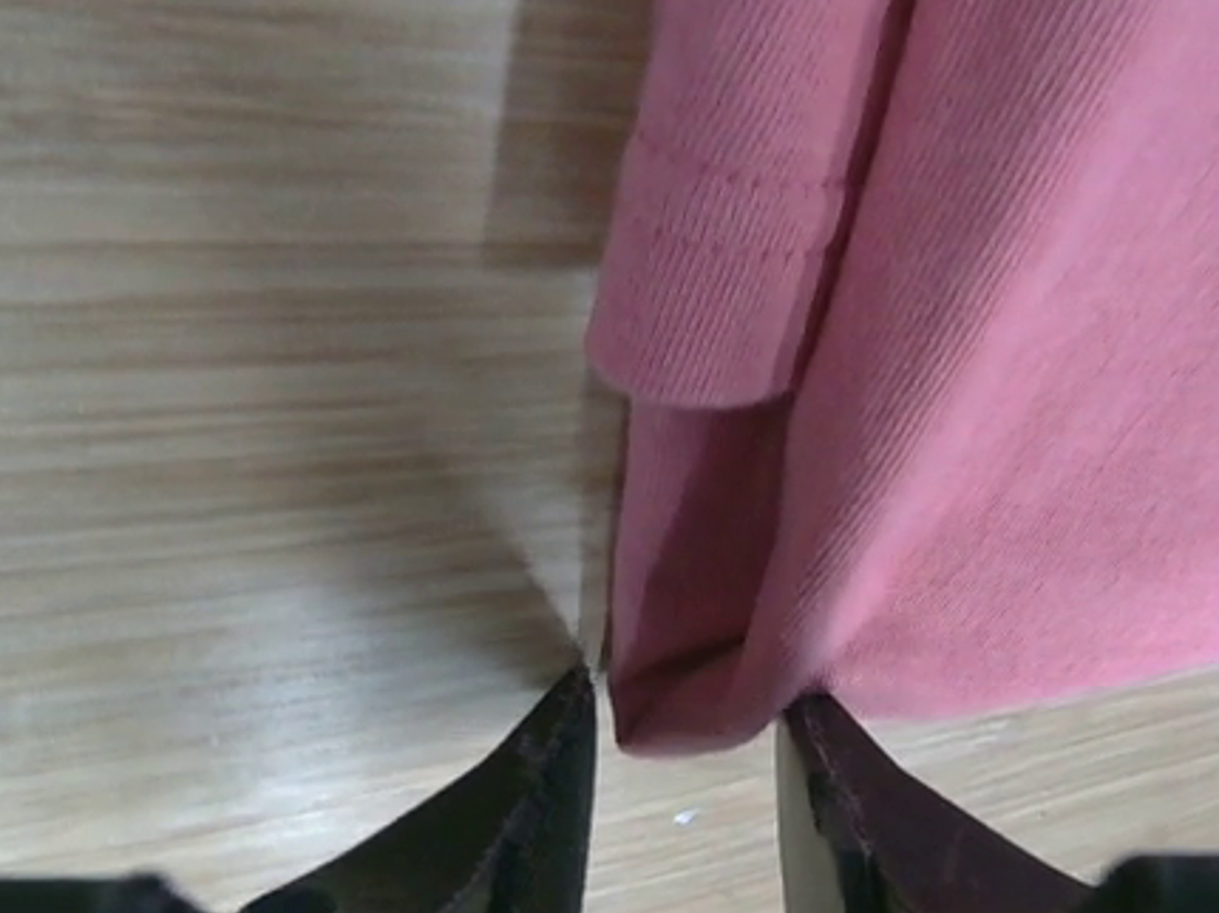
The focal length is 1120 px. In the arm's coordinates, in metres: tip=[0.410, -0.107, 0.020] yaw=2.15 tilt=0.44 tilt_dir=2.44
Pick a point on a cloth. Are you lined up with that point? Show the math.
Cloth: pixel (1107, 301)
Going straight down, the gripper lands at: (692, 692)
Gap right in the image ~ 0.040 m
Gap up in the image ~ 0.057 m
Image right, in the arm's axes = (cos(yaw), sin(yaw)) = (cos(2.15), sin(2.15)) = (-0.547, 0.837)
Image up, in the arm's axes = (-sin(yaw), cos(yaw)) = (-0.837, -0.547)
Move = gap right * image right + gap up * image up = 0.040 * (-0.547, 0.837) + 0.057 * (-0.837, -0.547) = (-0.070, 0.002) m
Goal = tip + move = (0.410, -0.107) + (-0.070, 0.002) = (0.340, -0.105) m
Distance to move = sqrt((-0.070)**2 + 0.002**2) = 0.070 m
Lined up (within 0.02 m)? 0.070 >= 0.02, so no
